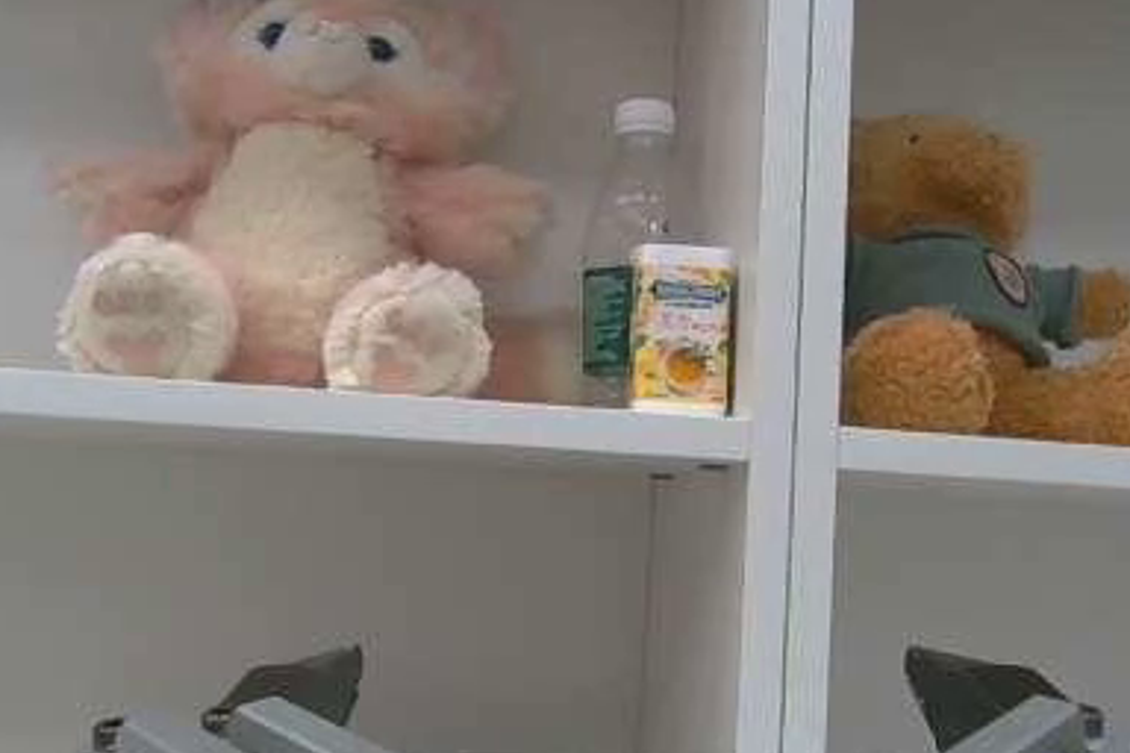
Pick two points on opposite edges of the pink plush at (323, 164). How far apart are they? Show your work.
True span ≈ 19.6 cm
Edge pixels: (135, 153), (520, 176)
Apparent span = √((520 − 135)² + (176 − 153)²) = 386 px
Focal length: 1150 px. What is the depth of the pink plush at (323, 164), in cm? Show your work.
Distance = focal length × true span / apparent span = 1150 × 19.6 / 386 = 58.4 cm
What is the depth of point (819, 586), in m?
0.478
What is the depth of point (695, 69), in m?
0.667
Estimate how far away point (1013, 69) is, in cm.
77.5
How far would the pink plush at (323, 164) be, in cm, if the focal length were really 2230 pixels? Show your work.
Distance = focal length × true span / apparent span = 2230 × 19.6 / 386 = 113.2 cm
